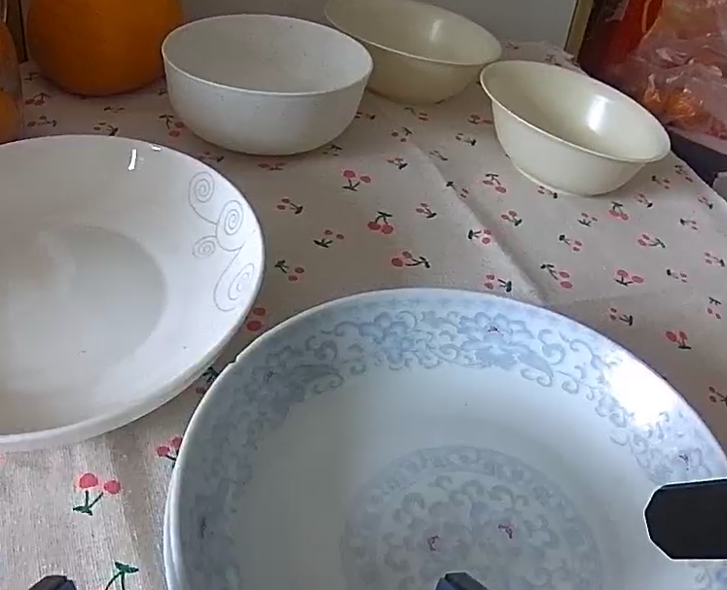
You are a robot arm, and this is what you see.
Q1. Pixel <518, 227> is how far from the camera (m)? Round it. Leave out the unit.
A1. 0.37

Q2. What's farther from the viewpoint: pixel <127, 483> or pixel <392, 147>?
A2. pixel <392, 147>

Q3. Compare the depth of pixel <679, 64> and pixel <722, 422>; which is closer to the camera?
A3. pixel <722, 422>

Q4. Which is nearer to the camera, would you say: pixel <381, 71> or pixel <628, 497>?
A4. pixel <628, 497>

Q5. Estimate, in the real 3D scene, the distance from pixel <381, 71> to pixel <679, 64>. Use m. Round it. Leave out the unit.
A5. 0.46

